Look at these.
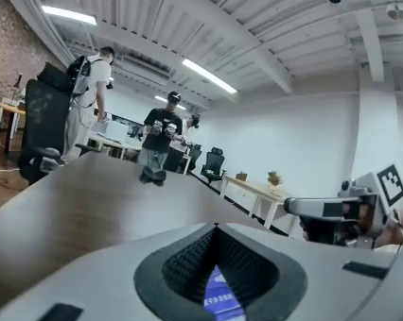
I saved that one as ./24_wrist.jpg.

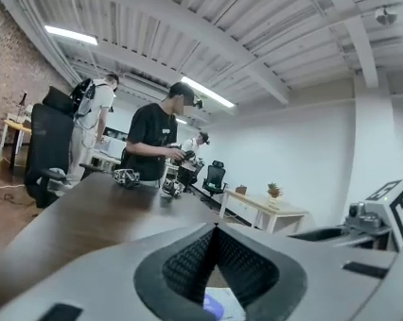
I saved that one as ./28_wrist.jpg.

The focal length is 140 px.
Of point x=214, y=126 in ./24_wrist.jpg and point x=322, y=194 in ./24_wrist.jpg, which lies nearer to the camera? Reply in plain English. point x=322, y=194 in ./24_wrist.jpg
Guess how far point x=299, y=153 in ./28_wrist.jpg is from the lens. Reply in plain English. I'd say 2.18 meters.
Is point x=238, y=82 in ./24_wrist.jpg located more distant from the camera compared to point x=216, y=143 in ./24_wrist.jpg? no
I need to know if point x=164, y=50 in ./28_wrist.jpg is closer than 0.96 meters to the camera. no
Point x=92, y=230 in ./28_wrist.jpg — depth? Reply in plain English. It's roughly 0.35 meters from the lens.
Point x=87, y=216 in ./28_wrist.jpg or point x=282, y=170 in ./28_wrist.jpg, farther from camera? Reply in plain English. It would be point x=282, y=170 in ./28_wrist.jpg.
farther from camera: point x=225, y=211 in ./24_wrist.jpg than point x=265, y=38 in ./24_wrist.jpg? no
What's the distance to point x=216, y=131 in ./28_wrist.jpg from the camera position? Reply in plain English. About 4.58 meters.
